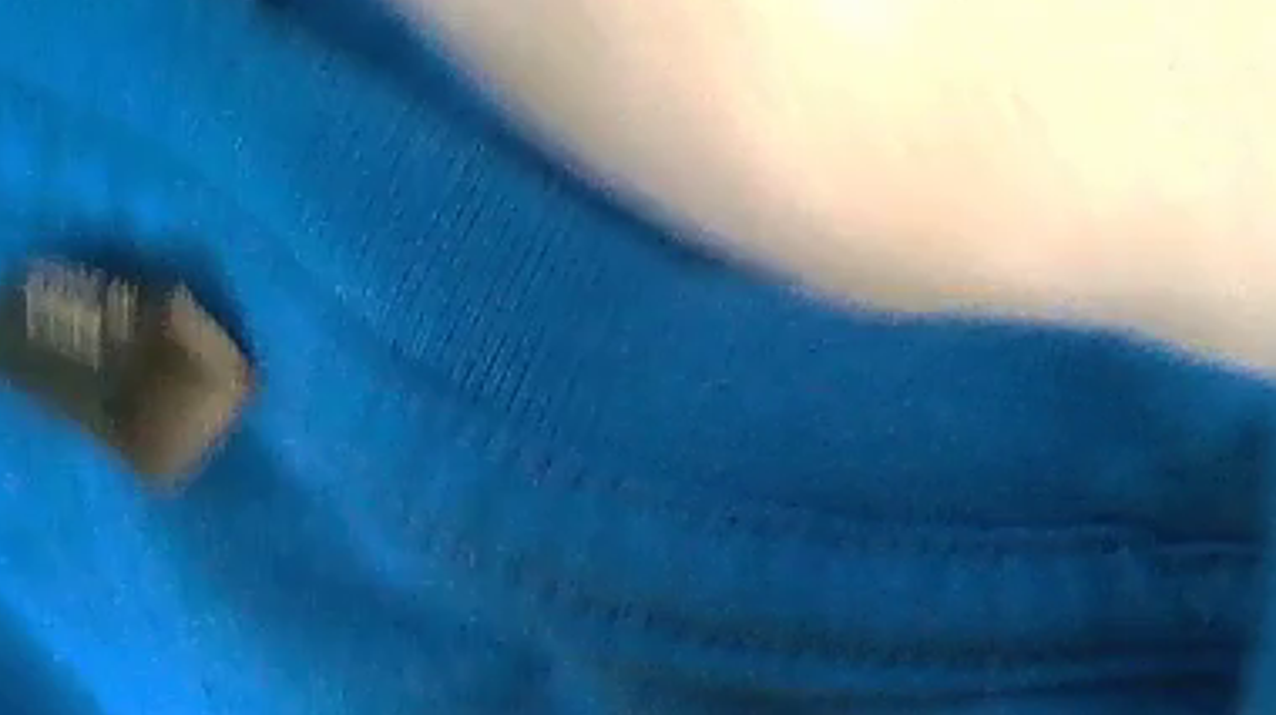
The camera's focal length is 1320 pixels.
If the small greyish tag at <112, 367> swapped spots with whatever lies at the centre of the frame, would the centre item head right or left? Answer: Left
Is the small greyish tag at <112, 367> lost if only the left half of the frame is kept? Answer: No
